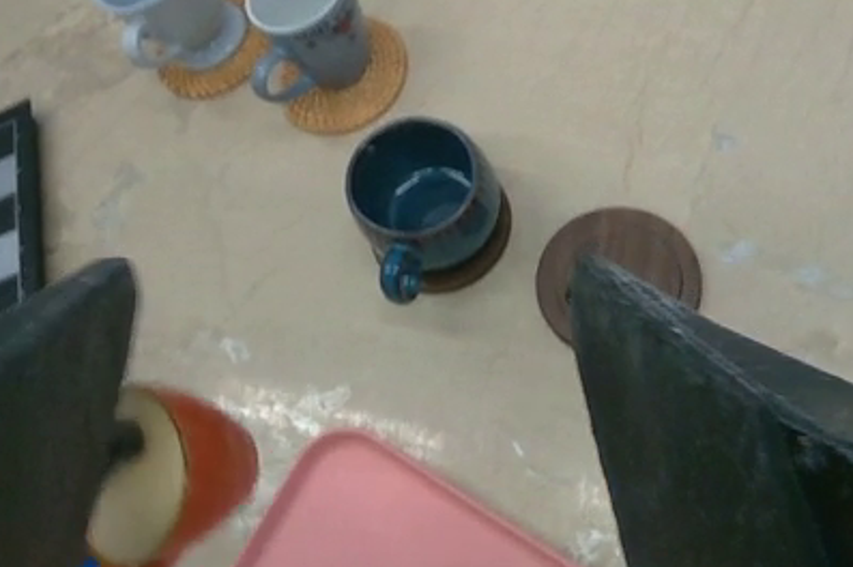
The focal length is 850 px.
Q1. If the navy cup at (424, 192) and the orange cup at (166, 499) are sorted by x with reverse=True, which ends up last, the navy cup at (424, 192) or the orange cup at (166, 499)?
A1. the orange cup

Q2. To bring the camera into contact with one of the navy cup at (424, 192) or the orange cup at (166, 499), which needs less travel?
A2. the orange cup

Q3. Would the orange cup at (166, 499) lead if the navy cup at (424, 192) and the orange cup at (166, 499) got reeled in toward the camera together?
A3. yes

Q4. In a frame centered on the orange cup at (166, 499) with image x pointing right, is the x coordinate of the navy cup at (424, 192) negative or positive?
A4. positive

